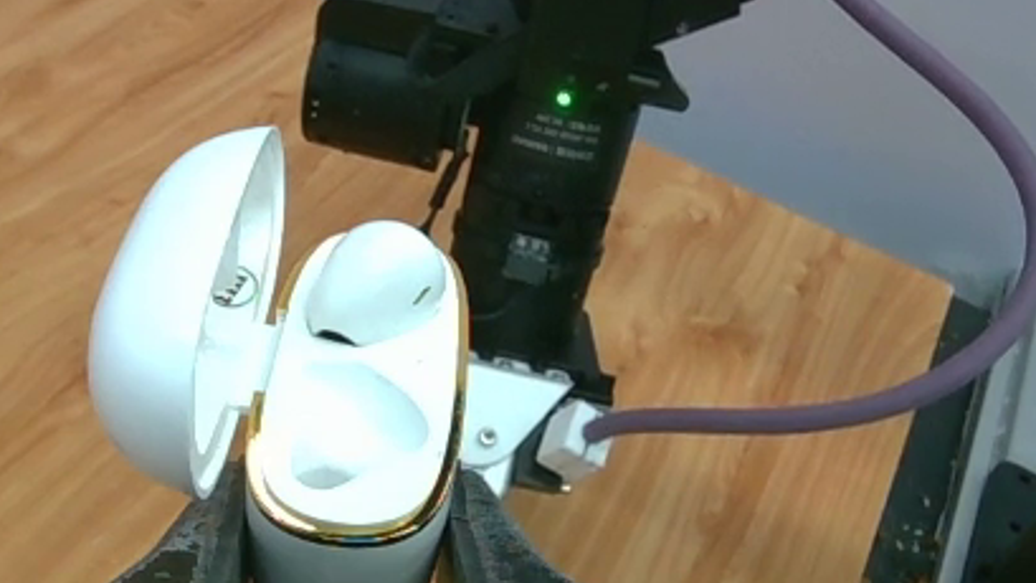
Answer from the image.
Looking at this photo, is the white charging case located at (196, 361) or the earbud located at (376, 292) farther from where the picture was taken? The earbud.
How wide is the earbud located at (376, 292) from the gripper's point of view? About 1.4 cm.
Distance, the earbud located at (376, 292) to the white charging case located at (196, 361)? About 2.9 cm.
